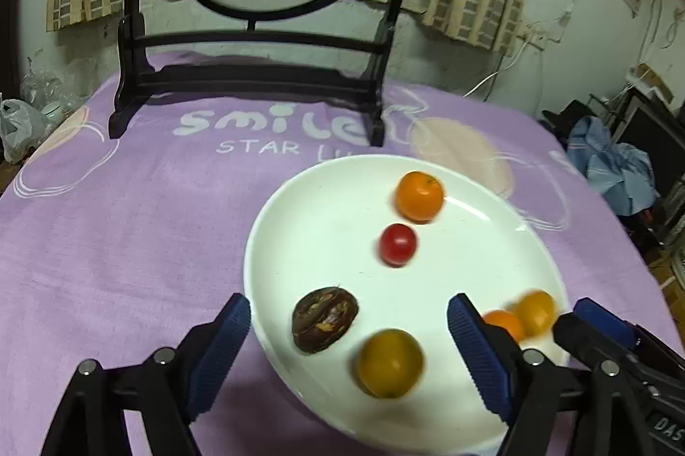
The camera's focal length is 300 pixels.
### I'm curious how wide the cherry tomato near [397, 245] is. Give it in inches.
Something like 1.1 in.

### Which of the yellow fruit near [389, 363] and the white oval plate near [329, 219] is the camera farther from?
The white oval plate is more distant.

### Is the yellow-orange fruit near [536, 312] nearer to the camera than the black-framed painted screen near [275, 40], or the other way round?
The closer one is the yellow-orange fruit.

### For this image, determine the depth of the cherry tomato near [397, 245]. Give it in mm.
The camera is 213 mm from the cherry tomato near [397, 245].

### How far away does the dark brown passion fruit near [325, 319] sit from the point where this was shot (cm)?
It's about 15.4 cm away.

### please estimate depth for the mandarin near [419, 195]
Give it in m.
Its depth is about 0.248 m.

